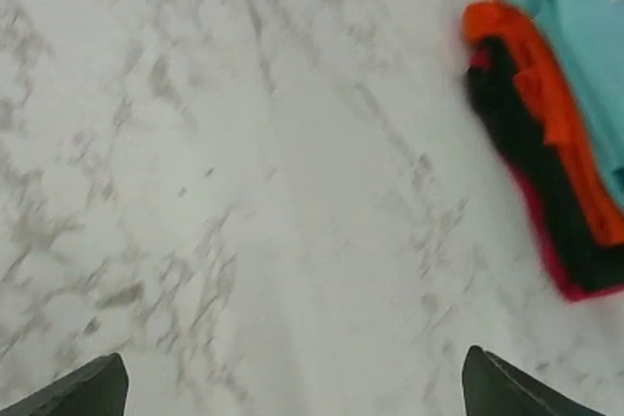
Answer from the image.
Would lining up on the cloth at (541, 84) mean heading right? Answer in JSON. -> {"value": true}
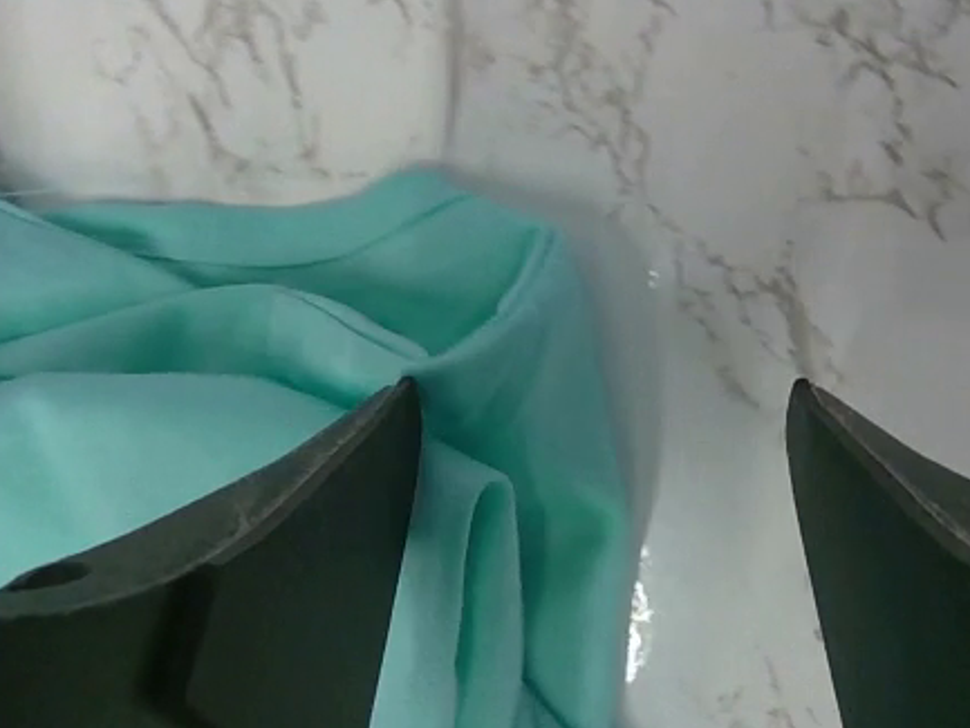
Would lining up on the cloth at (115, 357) mean heading right? Answer in JSON. -> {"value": false}
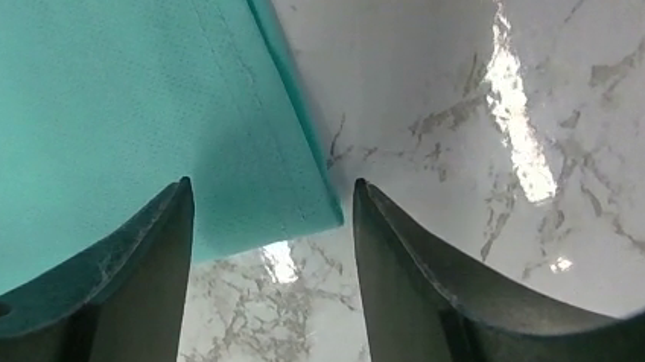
Would lining up on the teal cloth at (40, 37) mean heading right? Answer in JSON. -> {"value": false}
